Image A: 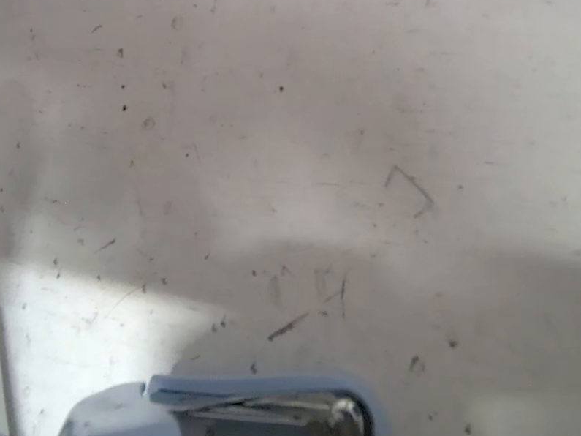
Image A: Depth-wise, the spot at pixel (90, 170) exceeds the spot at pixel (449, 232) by 0.04 m.
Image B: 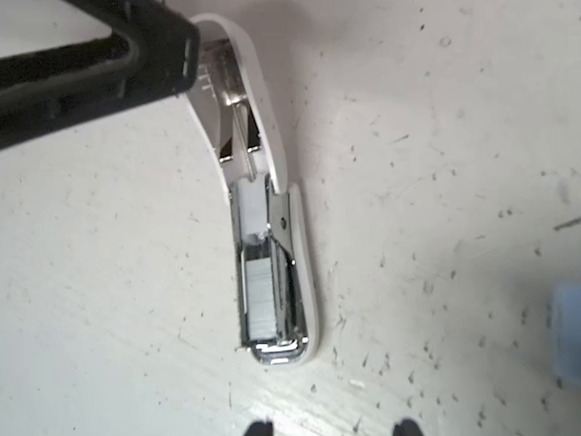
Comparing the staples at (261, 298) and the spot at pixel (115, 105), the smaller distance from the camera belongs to the spot at pixel (115, 105).
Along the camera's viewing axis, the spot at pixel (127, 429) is 0.21 m out.
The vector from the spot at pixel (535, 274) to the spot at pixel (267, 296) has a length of 0.08 m.
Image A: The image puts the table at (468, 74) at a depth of 0.11 m.
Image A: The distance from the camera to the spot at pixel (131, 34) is 0.15 m.
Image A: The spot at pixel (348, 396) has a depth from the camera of 0.11 m.
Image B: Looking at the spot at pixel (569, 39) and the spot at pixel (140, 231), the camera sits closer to the spot at pixel (569, 39).
